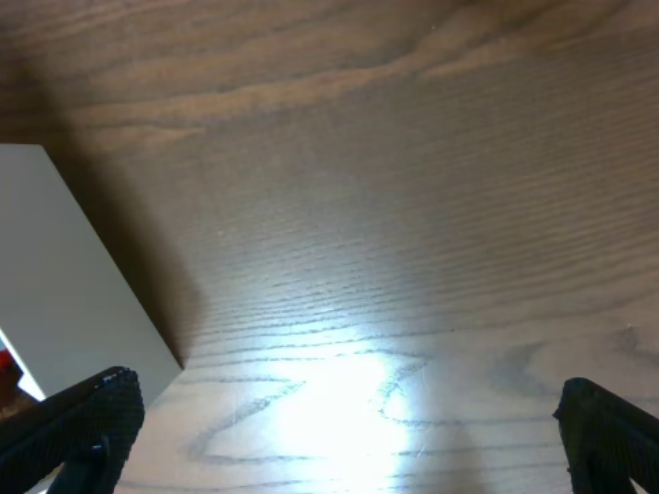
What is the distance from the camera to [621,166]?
0.259 m

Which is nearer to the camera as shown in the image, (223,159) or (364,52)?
(364,52)

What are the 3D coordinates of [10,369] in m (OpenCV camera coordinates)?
(-0.203, 0.078, 0.289)

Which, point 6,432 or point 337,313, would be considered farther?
point 337,313

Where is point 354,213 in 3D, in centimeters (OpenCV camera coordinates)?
(1.7, -2.2, 28.6)

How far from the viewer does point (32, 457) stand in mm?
69

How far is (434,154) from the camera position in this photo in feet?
0.894

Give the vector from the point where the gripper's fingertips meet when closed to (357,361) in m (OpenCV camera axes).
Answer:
(0.016, 0.044, 0.211)

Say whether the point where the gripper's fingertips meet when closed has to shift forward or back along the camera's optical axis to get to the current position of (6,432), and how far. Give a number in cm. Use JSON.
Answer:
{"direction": "back", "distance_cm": 2.5}

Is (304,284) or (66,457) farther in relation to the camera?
(304,284)

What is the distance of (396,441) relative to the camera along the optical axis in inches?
12.38

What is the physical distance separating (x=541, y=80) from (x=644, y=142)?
7.2cm

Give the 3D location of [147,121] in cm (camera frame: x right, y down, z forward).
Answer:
(-11.8, -8.1, 29.2)

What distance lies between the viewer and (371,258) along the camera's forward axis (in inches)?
11.44

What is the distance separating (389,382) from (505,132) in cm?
18.0

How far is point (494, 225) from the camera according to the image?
276 millimetres

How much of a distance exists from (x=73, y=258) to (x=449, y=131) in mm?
244

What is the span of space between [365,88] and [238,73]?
0.080 metres

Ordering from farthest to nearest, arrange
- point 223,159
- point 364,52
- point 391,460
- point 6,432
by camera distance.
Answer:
1. point 391,460
2. point 223,159
3. point 364,52
4. point 6,432

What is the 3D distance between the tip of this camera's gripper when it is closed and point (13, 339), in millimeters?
198

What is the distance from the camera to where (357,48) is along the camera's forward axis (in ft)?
0.873

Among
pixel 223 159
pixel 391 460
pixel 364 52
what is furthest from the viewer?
pixel 391 460

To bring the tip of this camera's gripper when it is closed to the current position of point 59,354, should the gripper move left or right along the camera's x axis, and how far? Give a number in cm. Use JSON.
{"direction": "left", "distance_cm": 14.4}

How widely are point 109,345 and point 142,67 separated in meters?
0.174

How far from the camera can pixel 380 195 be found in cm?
28.2

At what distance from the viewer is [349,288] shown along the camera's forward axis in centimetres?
29.7

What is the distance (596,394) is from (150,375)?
27.4cm
